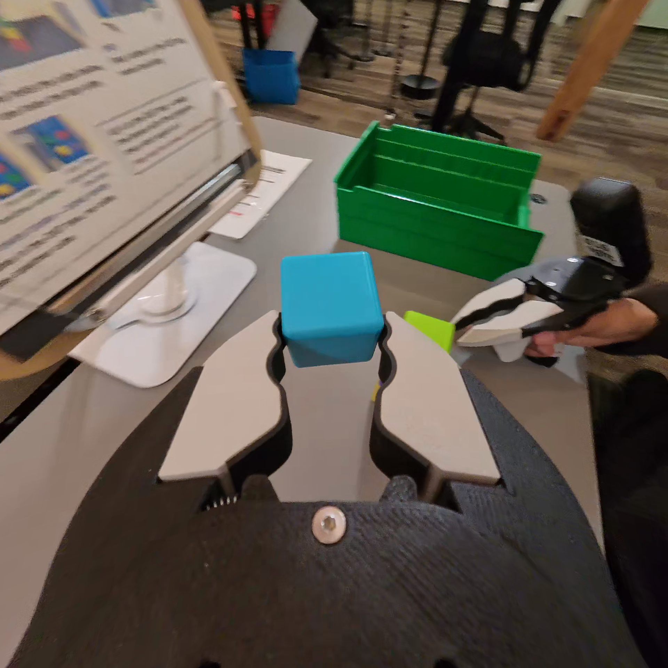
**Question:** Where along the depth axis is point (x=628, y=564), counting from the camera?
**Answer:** 26 centimeters

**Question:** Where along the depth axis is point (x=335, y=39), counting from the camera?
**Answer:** 349 centimeters

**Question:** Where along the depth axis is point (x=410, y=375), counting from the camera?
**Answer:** 9 centimeters

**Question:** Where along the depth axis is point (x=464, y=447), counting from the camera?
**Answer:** 7 centimeters

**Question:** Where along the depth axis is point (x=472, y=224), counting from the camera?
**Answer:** 36 centimeters

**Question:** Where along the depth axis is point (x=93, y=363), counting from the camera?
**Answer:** 33 centimeters

